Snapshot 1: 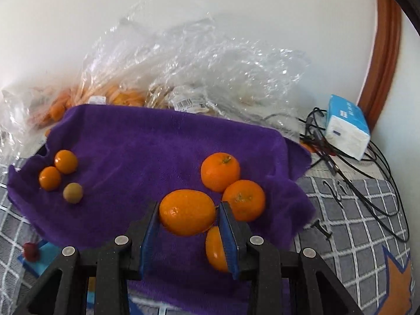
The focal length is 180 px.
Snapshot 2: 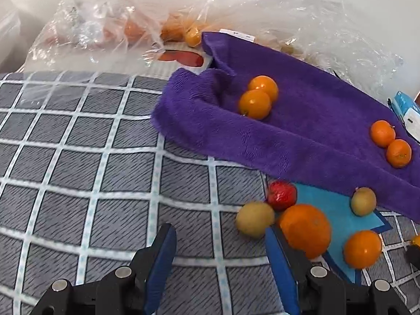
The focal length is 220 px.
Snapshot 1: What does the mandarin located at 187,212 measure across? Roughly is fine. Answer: 4 cm, roughly.
